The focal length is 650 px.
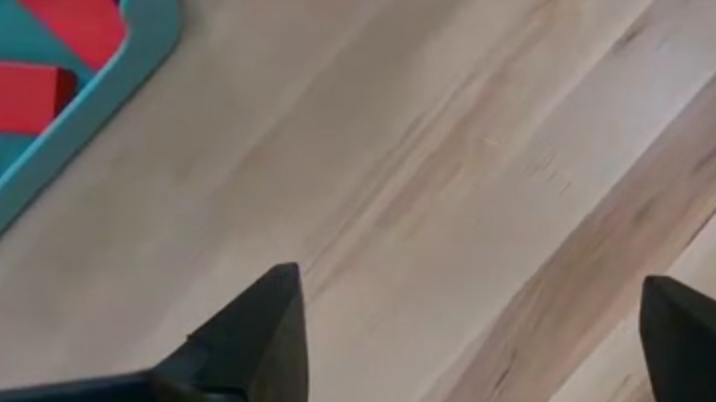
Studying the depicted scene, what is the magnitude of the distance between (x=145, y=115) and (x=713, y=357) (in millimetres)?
283

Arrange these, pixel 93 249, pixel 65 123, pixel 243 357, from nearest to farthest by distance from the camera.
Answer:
pixel 243 357 → pixel 65 123 → pixel 93 249

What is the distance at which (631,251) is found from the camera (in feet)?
0.91

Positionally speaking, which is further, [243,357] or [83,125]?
[83,125]

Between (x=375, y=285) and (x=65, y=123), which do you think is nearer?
(x=65, y=123)

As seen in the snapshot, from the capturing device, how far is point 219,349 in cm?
7.5

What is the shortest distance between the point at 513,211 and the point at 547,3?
0.318 feet

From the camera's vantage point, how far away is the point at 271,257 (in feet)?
1.00

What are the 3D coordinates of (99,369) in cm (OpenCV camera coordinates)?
(-11.4, 7.6, 31.5)

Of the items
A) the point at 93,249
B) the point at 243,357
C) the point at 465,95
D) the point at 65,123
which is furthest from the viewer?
the point at 93,249

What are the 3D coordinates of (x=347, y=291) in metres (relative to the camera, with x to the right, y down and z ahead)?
(-0.004, 0.041, 0.298)

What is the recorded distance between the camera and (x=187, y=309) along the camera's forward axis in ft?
1.01

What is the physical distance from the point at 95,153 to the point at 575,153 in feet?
0.72

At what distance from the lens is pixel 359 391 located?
0.972ft

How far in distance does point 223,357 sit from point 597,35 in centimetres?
26.1

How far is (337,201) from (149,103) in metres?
0.10

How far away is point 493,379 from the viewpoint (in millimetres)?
287

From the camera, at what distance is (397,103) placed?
296mm

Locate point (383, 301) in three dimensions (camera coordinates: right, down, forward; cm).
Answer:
(1.2, 4.5, 29.5)

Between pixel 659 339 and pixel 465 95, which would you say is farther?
pixel 465 95

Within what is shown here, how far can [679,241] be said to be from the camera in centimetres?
27.4

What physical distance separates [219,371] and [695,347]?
5.9cm

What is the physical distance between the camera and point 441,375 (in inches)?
11.44
